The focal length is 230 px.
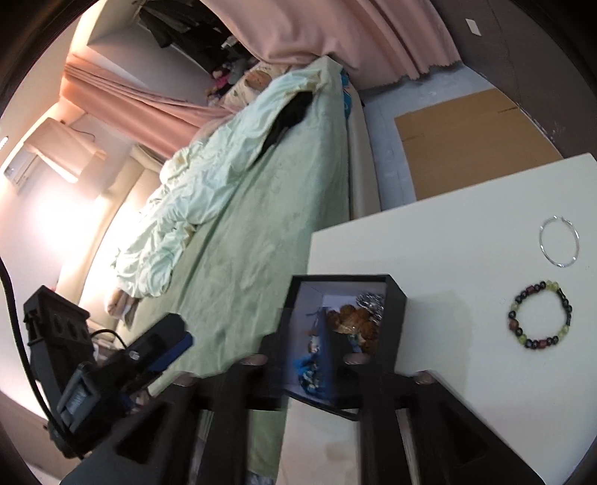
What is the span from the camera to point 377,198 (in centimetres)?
70.1

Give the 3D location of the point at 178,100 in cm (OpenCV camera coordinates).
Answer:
(-98.3, -125.3, 133.0)

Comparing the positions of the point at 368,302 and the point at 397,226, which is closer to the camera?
the point at 368,302

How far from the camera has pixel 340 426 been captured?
7.02 inches

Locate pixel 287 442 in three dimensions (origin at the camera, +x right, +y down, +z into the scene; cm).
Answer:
(-1.6, 21.1, 19.9)

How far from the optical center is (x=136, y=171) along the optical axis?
5.793 ft

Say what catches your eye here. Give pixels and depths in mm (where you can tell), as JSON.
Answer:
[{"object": "box", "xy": [399, 321], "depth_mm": 186}, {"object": "thin silver hoop", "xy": [544, 238]}]

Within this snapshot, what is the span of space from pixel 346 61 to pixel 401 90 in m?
0.401

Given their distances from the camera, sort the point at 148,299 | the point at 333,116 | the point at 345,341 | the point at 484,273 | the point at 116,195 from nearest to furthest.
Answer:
the point at 345,341 < the point at 484,273 < the point at 333,116 < the point at 148,299 < the point at 116,195

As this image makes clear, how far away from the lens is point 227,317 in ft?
1.240

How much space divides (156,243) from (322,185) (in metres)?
0.843

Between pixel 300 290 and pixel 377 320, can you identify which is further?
pixel 300 290

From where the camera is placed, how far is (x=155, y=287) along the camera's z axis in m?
0.750

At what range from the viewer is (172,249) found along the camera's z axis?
0.783m

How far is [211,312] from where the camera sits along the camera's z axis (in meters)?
0.419

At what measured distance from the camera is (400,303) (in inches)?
7.25

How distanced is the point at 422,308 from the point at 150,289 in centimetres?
92.4

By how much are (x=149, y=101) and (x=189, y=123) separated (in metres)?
0.441
